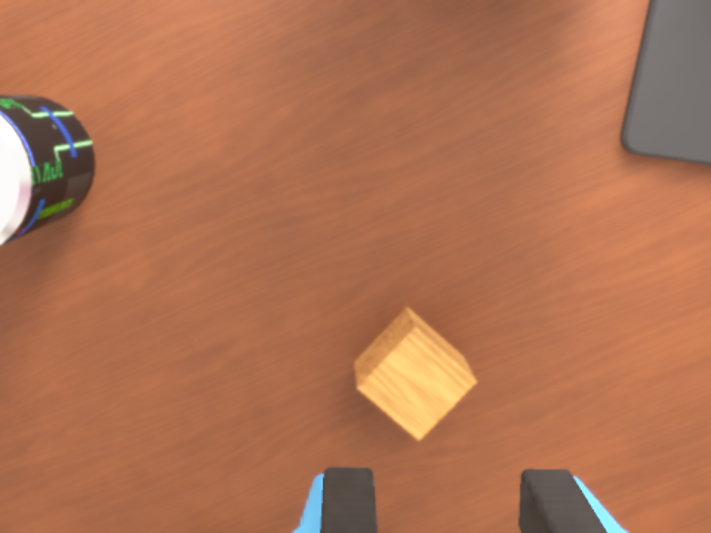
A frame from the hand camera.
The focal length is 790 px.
Could you estimate how far the cube at (414, 373) is from the camera? [centimetres] Round it. -> 44cm
Can you tell how far the phone at (702, 80) is from the camera? [centimetres] Round it. -> 45cm
Compute the norm of the vector from the phone at (702, 80) to the cube at (414, 373). [centimetres] Round it. -> 23cm
Let me check the distance from the surface at (234, 181) to the surface at (316, 18). [centimetres] Round it. -> 10cm
Looking at this photo, what's the depth of the surface at (234, 181)? [centimetres] Round it. -> 46cm
Along the viewing direction, how far away is the surface at (236, 135)? [centimetres] Round it. -> 45cm
Let me know whether the surface at (316, 18) is farther from the camera than 20cm. -> yes
Looking at this photo, what's the depth of the surface at (286, 138)? [centimetres] Round it. -> 45cm
